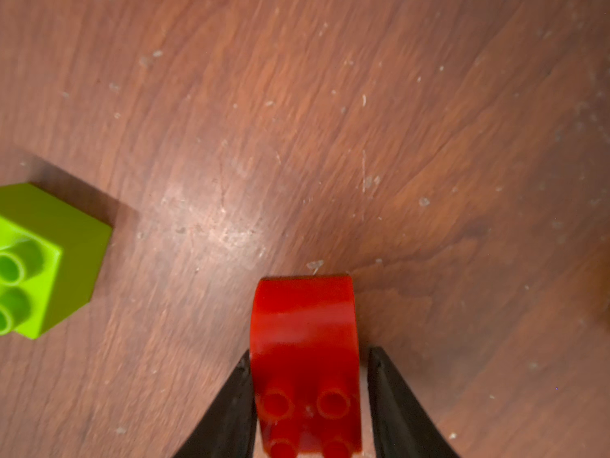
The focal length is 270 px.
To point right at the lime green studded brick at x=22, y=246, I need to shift 8 centimetres to the left and 5 centimetres up.
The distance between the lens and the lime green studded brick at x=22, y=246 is 7 centimetres.
